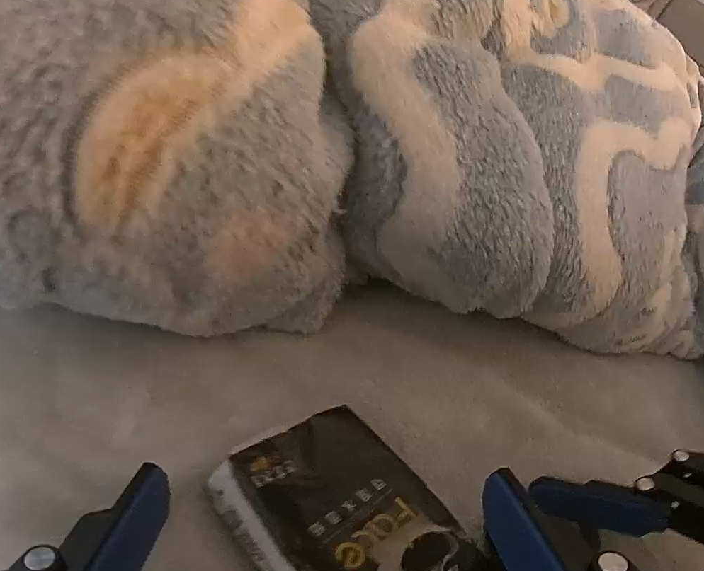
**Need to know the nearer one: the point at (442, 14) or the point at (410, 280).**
point at (442, 14)

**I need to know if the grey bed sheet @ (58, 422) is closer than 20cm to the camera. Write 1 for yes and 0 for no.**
1

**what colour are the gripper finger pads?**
They're dark blue.

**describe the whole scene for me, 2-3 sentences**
A small dark packet with printed lettering lies on a plain, pale fabric surface. Behind it is a bunched-up fluffy textile with a light pattern. Gripper fingers show at the lower left and lower right edges.

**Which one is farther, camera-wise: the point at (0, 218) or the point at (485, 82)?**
point at (485, 82)

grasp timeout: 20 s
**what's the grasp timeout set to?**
20 s

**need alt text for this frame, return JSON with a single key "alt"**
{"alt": "Wrist camera view of a small packet on a fabric surface, with a fluffy patterned textile behind it and gripper fingers at the bottom edges"}

